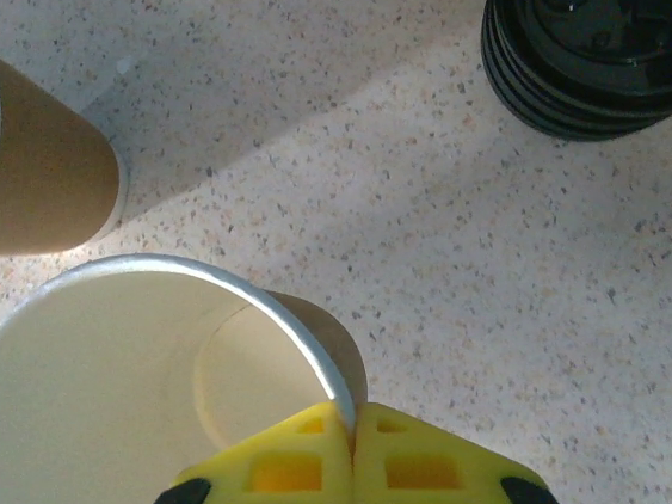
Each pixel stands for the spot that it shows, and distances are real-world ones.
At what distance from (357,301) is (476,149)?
0.284ft

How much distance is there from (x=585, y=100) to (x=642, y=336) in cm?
10.6

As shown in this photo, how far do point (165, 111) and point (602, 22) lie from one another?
18.9 cm

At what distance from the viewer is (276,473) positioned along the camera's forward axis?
7.2 cm

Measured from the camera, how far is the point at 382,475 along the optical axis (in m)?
0.064

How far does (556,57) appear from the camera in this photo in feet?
0.503

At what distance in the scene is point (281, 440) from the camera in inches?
2.93

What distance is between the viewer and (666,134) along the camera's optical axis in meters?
0.197

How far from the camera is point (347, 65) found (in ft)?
0.720

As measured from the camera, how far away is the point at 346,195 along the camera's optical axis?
21.5 cm

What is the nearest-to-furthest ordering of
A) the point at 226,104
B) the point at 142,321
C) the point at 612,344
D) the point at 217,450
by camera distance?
1. the point at 142,321
2. the point at 217,450
3. the point at 612,344
4. the point at 226,104

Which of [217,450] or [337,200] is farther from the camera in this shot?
[337,200]

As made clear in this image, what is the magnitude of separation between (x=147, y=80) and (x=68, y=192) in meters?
0.084

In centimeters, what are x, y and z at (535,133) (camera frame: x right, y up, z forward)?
(8.9, 5.3, 20.5)

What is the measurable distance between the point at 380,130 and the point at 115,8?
15.1 cm

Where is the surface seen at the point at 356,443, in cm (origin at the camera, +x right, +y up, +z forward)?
(0.3, -3.0, 7.4)

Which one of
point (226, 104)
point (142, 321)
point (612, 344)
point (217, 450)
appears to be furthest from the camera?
point (226, 104)

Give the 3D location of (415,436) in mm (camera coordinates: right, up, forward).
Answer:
(13, -30, 75)

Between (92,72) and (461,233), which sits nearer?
(461,233)

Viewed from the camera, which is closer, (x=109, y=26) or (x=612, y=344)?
(x=612, y=344)

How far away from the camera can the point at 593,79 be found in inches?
5.97

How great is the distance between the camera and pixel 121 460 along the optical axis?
133 mm

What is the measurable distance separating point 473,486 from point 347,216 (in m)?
0.161
